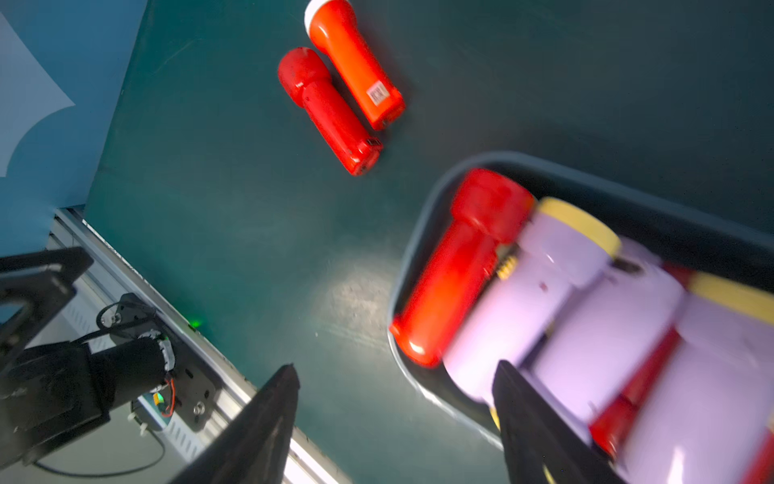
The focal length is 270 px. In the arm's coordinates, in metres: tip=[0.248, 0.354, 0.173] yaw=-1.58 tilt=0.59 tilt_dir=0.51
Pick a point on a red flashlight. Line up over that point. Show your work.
Red flashlight: at (304, 76)
Spot straight below the gripper: (428, 321)
Error right in the image ≈ -0.119 m
Error up in the image ≈ 0.188 m
Image right, in the arm's axes = (cos(yaw), sin(yaw)) = (cos(-1.58), sin(-1.58)) = (-0.009, -1.000)
Image up, in the arm's axes = (-sin(yaw), cos(yaw)) = (1.000, -0.009)
Move = error right × image right + error up × image up = -0.119 × (-0.009, -1.000) + 0.188 × (1.000, -0.009) = (0.189, 0.117) m
Goal = tip + move = (0.248, 0.354) + (0.189, 0.117) = (0.437, 0.471) m
Distance to move = √(0.189² + 0.117²) = 0.222 m
Lined up to begin with (within 0.02 m)? 0.222 ≥ 0.02, so no
